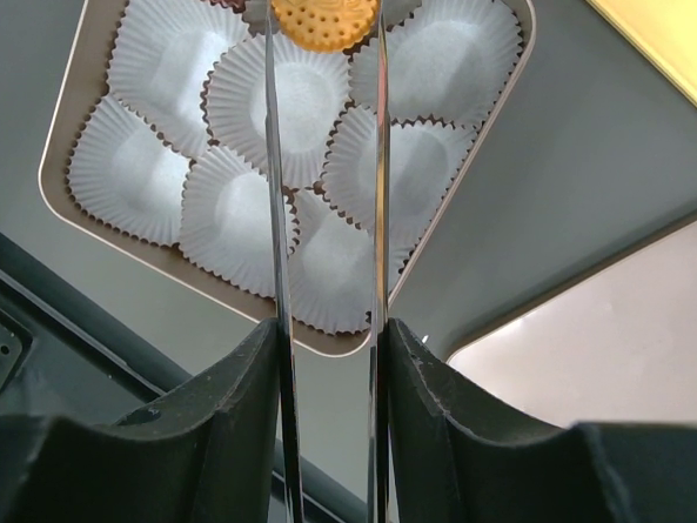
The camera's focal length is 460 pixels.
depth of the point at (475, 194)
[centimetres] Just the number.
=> 25.6
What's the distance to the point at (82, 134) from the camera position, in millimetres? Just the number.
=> 232
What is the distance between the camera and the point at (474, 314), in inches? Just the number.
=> 10.7
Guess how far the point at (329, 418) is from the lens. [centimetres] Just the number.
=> 30.1
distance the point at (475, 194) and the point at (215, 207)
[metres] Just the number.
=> 0.145
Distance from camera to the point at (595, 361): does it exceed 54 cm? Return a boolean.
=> False
